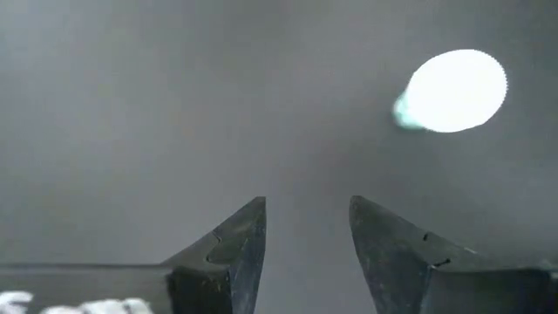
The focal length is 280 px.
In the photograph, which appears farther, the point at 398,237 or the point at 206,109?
the point at 206,109

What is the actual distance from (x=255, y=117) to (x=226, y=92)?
0.026m

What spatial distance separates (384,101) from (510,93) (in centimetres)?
6.0

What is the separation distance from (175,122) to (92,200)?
9.4cm

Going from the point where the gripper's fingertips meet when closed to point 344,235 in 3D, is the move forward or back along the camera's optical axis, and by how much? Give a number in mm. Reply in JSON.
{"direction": "forward", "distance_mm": 57}

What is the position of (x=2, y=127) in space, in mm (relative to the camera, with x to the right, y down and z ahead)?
(-230, -26, 231)

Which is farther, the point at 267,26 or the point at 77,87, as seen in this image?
the point at 77,87

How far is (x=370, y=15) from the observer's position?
0.153m

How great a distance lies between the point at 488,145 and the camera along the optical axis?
0.143m

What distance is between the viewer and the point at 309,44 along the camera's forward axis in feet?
0.535

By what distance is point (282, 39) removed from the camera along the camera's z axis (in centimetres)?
16.7

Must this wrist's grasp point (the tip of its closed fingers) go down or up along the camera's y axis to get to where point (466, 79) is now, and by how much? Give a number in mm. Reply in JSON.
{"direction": "up", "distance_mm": 43}

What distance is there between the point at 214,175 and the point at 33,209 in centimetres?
17.0

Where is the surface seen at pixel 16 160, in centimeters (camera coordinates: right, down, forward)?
(-21.8, 0.2, 23.1)

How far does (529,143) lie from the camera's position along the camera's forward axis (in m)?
0.139

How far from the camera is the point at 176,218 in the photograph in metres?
0.195

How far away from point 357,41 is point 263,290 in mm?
161

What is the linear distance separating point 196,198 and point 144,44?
4.37 inches

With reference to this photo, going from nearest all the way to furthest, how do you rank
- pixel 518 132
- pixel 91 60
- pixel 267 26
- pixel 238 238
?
pixel 238 238 → pixel 518 132 → pixel 267 26 → pixel 91 60

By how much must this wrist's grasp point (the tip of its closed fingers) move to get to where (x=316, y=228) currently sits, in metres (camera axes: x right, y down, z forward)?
(0.012, 0.024, 0.061)

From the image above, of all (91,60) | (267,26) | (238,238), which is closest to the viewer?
(238,238)

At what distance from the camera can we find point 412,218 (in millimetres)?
155

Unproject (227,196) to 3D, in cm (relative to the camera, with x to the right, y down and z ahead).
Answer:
(-3.4, 2.5, 18.3)

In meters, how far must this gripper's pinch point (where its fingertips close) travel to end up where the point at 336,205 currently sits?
0.062

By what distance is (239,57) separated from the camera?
0.573 feet

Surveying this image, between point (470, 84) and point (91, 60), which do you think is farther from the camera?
point (91, 60)

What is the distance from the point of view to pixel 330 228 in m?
0.168
